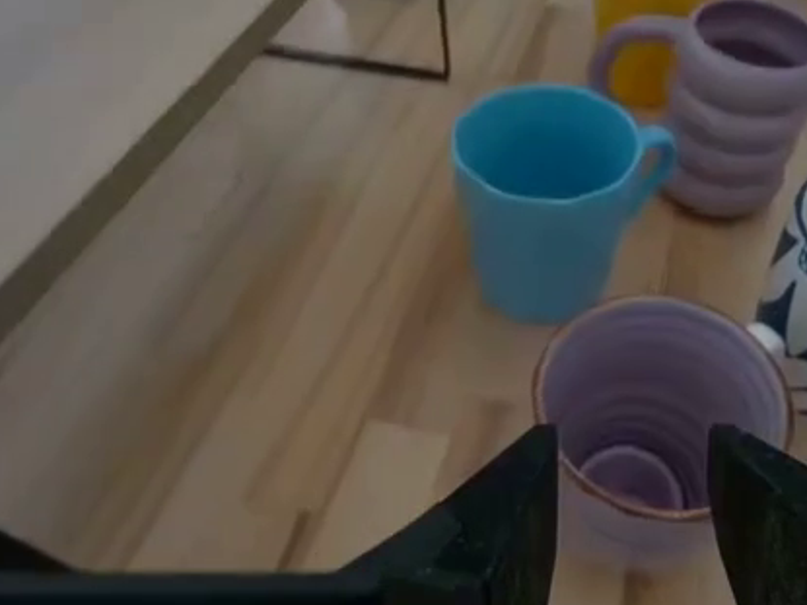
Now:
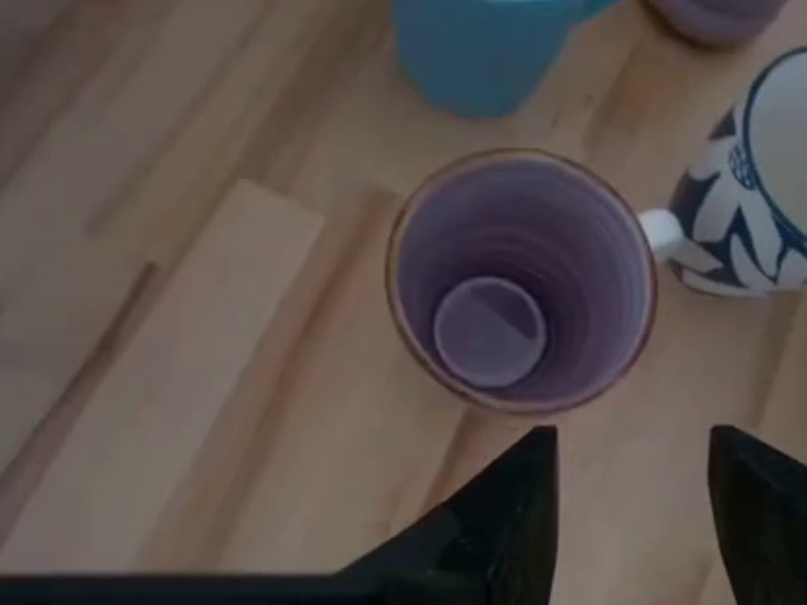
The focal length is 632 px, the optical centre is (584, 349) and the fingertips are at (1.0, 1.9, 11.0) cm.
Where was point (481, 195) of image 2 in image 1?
[596, 349]
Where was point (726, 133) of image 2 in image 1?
[787, 248]
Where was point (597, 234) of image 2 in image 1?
[709, 358]
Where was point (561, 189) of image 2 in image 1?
[664, 325]
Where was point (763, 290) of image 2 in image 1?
out of view
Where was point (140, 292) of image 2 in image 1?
[297, 539]
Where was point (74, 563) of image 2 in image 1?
out of view
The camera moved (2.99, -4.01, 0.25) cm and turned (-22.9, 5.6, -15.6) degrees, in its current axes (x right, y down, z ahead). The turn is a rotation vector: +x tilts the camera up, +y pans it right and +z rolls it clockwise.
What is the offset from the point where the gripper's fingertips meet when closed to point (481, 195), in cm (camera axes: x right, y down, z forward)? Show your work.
Same point in image 1: (596, 349)
Lens distortion: small
With the camera's turn undone = (596, 349) rotated by (22.9, -5.6, 15.6) degrees = (569, 80)
Disparity in y = 80 - 195 = -115 px
Pixels from centre = 80 - 349 = -269 px
Depth = (focal length * move down - pixels from centre * move ahead) / disparity = (632 * (-4.01) - (-269) * 0.25) / (-115) = (-2534.32 - (-67.25)) / (-115) = -2467.07 / (-115) = 21.5 cm
Right of the camera = (x - centre x) * depth / focal length = (481 - 584) * 21.5 / 632 = -3.5 cm
Down from the camera = (y - centre y) * depth / focal length = (195 - 349) * 21.5 / 632 = -5.2 cm
From the fingertips = (right, down, depth) - fingertips = (-3.5, -5.2, 21.5) - (1.0, 1.9, 11.0) = (-4.5, -7.1, 10.5) cm
Would closing now pinch that exact spot? no
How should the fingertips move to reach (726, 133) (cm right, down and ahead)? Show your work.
Same point in image 1: (787, 248)
Lens distortion: small
With the camera's turn undone = (787, 248) rotated by (22.9, -5.6, 15.6) degrees = (802, 28)
Disparity in y = 28 - 133 = -105 px
Pixels from centre = 28 - 349 = -321 px
Depth = (focal length * move down - pixels from centre * move ahead) / disparity = (632 * (-4.01) - (-321) * 0.25) / (-105) = (-2534.32 - (-80.25)) / (-105) = -2454.07 / (-105) = 23.4 cm
Right of the camera = (x - centre x) * depth / focal length = (726 - 584) * 23.4 / 632 = 5.3 cm
Down from the camera = (y - centre y) * depth / focal length = (133 - 349) * 23.4 / 632 = -8.0 cm
From the fingertips = (right, down, depth) - fingertips = (5.3, -8.0, 23.4) - (1.0, 1.9, 11.0) = (4.3, -9.9, 12.4) cm
Would closing now pinch that exact spot? no
